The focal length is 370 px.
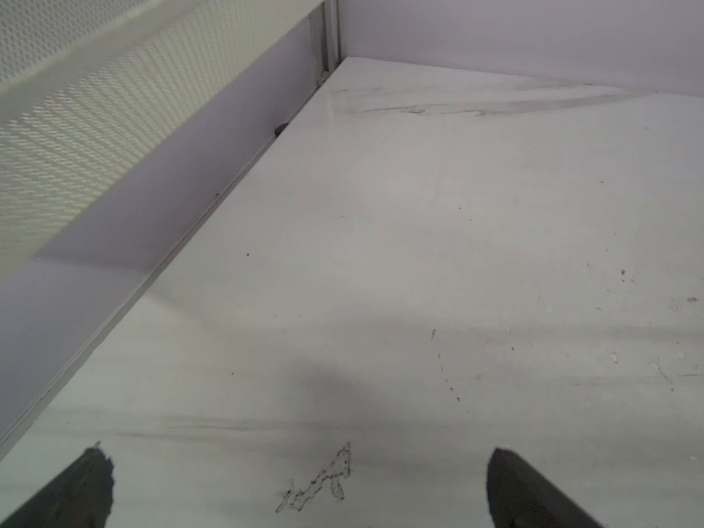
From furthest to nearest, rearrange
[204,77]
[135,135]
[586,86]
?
[586,86]
[204,77]
[135,135]

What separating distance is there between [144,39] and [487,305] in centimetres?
22.8

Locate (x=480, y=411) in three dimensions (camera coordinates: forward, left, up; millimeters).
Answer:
(214, -67, -74)

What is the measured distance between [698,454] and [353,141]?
0.31 metres

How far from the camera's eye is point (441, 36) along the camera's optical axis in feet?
1.48

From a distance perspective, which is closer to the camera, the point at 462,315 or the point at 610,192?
the point at 462,315

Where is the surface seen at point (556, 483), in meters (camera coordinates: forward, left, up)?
(0.193, -0.094, -0.097)

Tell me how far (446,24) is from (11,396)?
520 millimetres

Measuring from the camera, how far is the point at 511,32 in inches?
16.65

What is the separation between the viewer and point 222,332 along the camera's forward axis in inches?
9.77

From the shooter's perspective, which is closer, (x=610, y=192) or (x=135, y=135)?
(x=135, y=135)

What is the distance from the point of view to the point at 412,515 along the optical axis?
185 millimetres

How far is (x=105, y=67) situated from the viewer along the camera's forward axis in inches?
3.95

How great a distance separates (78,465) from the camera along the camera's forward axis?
78 mm

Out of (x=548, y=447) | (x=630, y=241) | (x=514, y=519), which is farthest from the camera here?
(x=630, y=241)

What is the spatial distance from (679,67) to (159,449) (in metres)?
0.53

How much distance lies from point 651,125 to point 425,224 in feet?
0.74

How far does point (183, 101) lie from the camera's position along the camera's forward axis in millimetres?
152

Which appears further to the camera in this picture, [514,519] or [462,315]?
[462,315]

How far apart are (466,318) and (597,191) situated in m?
0.16

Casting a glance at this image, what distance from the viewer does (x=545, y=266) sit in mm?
272

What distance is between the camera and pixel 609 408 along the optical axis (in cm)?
21.4

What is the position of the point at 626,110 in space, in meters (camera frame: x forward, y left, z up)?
(0.376, -0.245, 0.130)
